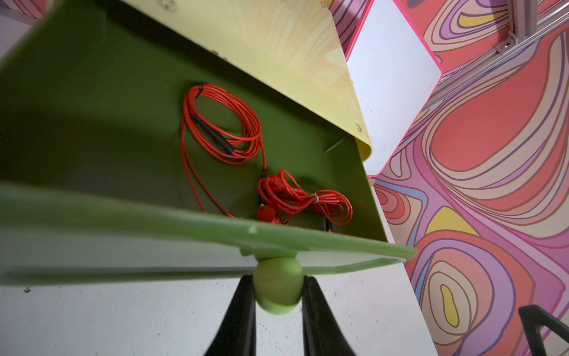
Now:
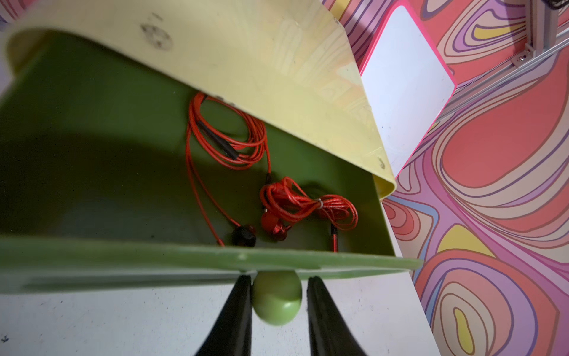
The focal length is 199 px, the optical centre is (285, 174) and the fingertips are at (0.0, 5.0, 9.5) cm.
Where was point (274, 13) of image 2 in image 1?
out of view
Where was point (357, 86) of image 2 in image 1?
[343, 70]
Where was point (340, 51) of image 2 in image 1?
[331, 39]
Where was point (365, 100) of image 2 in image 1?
[352, 87]
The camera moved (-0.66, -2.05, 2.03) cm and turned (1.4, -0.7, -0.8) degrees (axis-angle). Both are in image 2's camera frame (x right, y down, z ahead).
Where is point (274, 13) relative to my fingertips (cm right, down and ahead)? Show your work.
Match in image 1: out of view, so can't triangulate
Depth by eye: about 13.3 cm
Right of the camera: about -0.8 cm
Down from the camera: about -10.1 cm
From the fingertips = (right, down, depth) - fingertips = (-0.8, -10.1, 13.3) - (0.0, 5.0, 9.5) = (-0.8, -15.1, 3.8) cm
Between the fingers? no
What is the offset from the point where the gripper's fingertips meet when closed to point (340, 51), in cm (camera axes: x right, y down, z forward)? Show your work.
Match in image 1: (331, 39)
Lens distortion: small
Without the rotation = (331, 39) rotated by (-1.4, 0.7, 0.8) degrees = (335, 46)
Shift in x = 335 - 340 = -5 px, too small to triangulate
Depth by eye: about 17.8 cm
Right of the camera: about 4.9 cm
Down from the camera: about -10.3 cm
From the fingertips = (right, down, depth) - fingertips = (4.9, -10.3, 17.8) - (0.0, 5.0, 9.5) = (4.9, -15.3, 8.3) cm
Between the fingers? no
